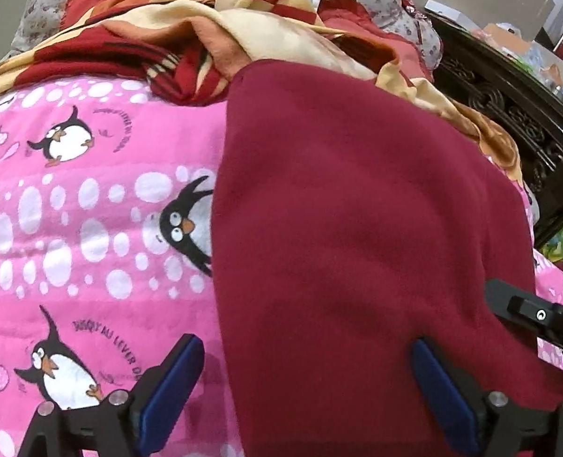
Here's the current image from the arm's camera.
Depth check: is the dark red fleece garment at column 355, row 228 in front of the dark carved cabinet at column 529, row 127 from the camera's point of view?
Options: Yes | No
Yes
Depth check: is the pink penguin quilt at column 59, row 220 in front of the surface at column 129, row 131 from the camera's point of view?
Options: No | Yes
Yes
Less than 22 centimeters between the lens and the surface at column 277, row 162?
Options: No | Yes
Yes
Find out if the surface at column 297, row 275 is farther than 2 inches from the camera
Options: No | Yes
Yes
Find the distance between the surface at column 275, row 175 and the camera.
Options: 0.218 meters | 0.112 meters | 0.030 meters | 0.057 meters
0.112 meters
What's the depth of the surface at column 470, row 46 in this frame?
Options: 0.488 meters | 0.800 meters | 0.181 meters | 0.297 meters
0.800 meters
